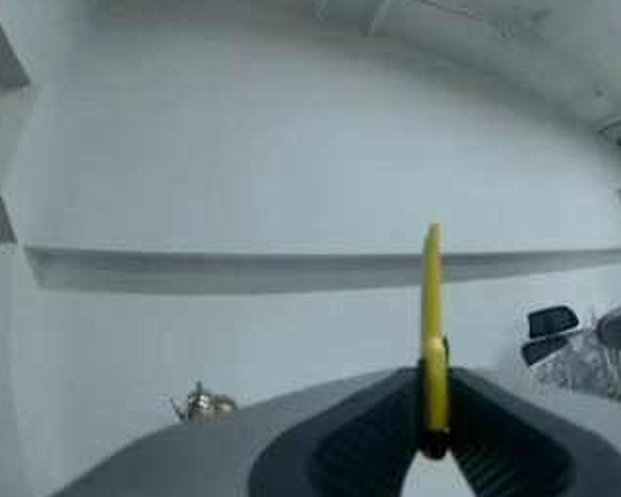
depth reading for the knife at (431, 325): 0.11 m
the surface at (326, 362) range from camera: 1.28 m
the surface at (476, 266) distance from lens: 1.53 m
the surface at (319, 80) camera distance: 1.47 m
